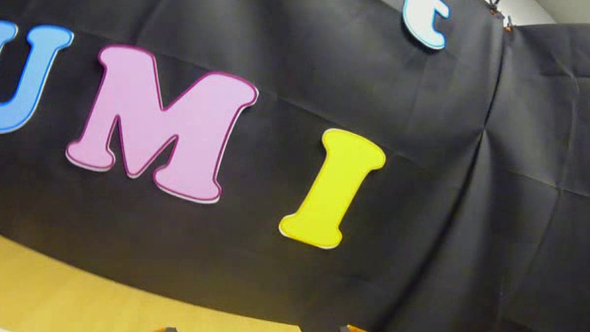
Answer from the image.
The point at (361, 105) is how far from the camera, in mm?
approx. 783 millimetres
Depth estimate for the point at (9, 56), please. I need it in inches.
approx. 17.9 inches
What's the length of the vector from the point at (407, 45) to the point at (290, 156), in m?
approx. 0.516 metres
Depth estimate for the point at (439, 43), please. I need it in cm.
approx. 86.9 centimetres
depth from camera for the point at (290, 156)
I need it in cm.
approx. 73.3 centimetres
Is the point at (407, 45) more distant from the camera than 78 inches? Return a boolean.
false
